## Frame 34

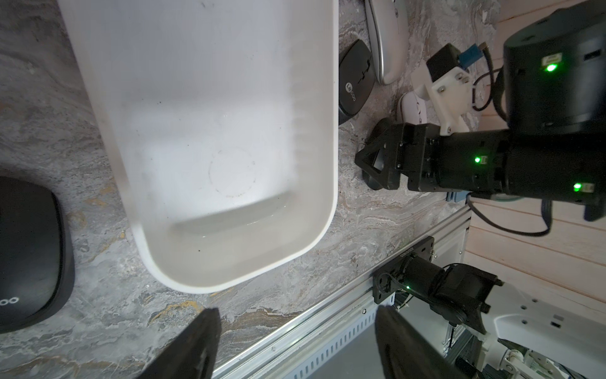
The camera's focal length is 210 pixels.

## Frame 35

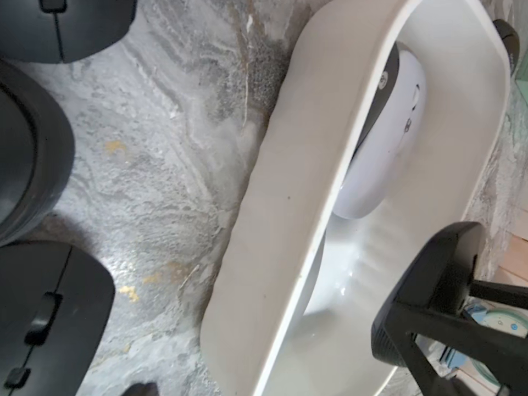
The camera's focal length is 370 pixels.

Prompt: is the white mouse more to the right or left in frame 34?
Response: Right

